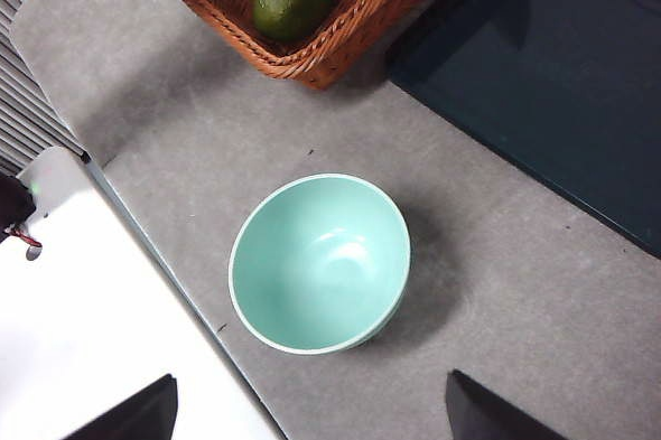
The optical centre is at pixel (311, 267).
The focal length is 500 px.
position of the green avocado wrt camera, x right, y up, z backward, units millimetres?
(-25, 213, -436)
